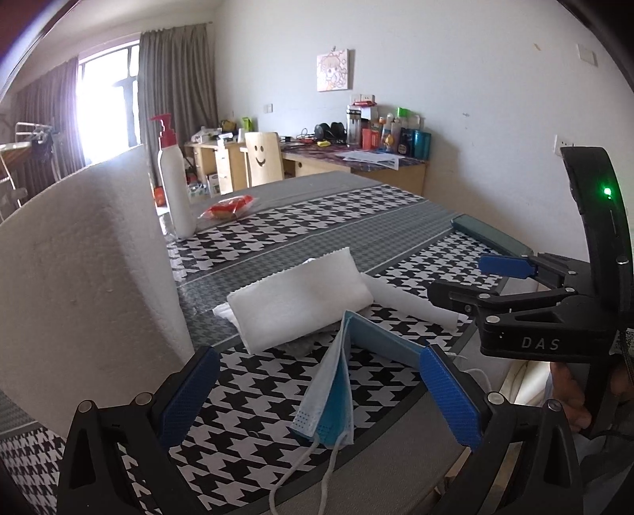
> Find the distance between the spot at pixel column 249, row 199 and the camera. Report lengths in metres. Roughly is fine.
0.41 m from the camera.
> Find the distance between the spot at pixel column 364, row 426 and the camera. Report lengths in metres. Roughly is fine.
0.14 m from the camera.
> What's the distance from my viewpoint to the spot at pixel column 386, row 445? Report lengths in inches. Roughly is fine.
It's roughly 5 in from the lens.
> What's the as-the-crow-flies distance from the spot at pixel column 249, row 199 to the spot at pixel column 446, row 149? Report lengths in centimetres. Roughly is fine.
They're about 102 cm apart.
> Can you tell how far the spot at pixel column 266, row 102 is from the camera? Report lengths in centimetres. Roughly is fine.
The depth is 185 cm.
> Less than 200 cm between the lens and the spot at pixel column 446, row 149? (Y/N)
Y
